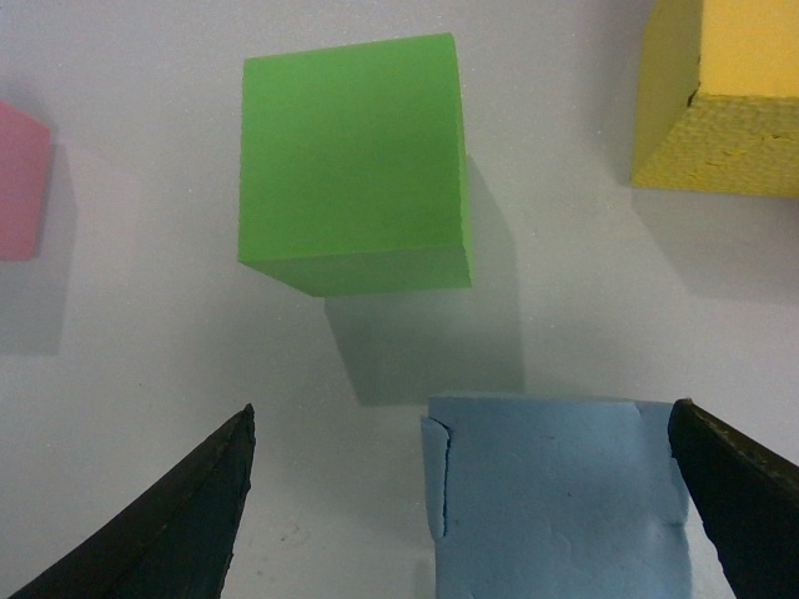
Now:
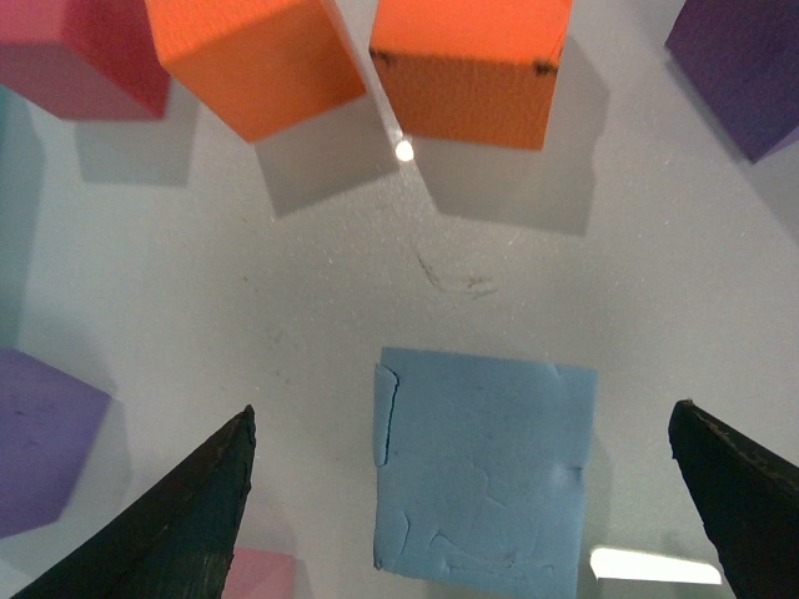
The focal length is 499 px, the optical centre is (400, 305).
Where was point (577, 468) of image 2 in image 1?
moved
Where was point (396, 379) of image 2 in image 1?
moved
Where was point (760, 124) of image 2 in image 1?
out of view
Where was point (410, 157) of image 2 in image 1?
out of view
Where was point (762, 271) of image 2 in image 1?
out of view
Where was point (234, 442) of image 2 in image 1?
on the gripper
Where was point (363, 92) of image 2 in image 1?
out of view
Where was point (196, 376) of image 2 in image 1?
out of view
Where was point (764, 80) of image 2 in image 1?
out of view
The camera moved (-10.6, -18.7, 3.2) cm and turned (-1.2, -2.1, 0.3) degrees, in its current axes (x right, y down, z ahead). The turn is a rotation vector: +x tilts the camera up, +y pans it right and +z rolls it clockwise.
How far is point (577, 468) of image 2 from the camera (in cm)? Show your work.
In image 1: it moved, so can't triangulate
Estimated depth ≈ 12.9 cm
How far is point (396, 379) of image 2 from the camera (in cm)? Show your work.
In image 1: it moved, so can't triangulate
Estimated depth ≈ 14.1 cm
